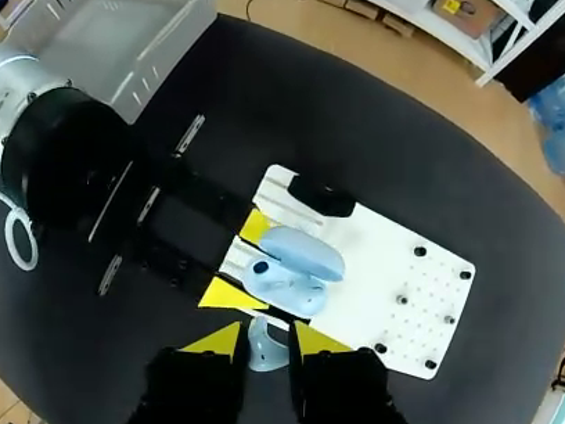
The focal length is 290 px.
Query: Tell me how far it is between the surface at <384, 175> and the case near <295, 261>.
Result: Roughly 23.4cm.
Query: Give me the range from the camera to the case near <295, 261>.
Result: Close to 14.9cm.
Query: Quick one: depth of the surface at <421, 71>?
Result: I'd say 127.7cm.
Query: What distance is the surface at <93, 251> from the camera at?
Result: Estimated at 29.0cm.
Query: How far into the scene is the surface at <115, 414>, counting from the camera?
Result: About 25.4cm from the camera.
